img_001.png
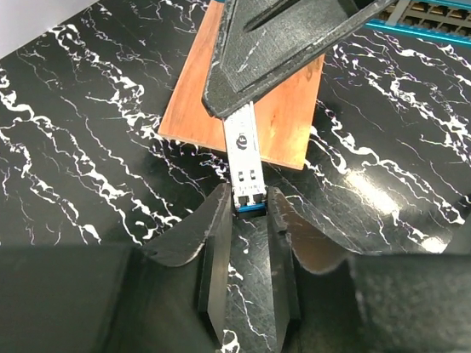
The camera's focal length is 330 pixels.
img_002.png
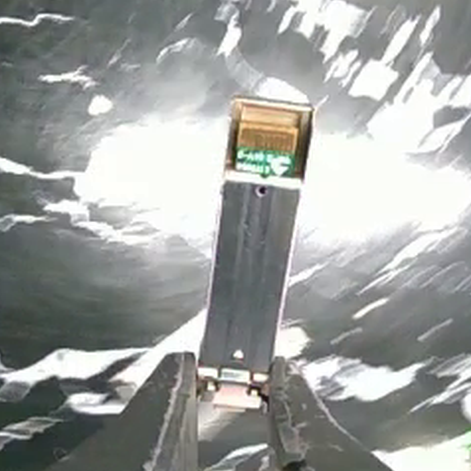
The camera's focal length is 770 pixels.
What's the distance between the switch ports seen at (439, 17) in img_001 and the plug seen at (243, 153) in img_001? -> Approximately 20.0 cm
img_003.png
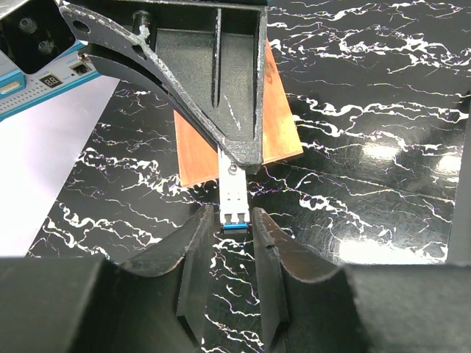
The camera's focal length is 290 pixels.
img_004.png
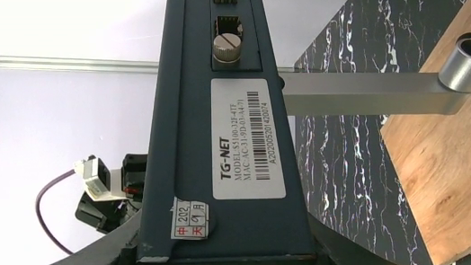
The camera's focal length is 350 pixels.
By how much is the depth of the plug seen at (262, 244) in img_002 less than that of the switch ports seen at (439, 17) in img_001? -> 10.4 cm
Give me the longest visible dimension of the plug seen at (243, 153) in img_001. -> Approximately 4.3 cm
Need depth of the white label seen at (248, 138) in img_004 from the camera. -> Approximately 10.8 cm
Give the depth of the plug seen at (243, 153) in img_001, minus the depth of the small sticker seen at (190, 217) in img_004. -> 4.9 cm
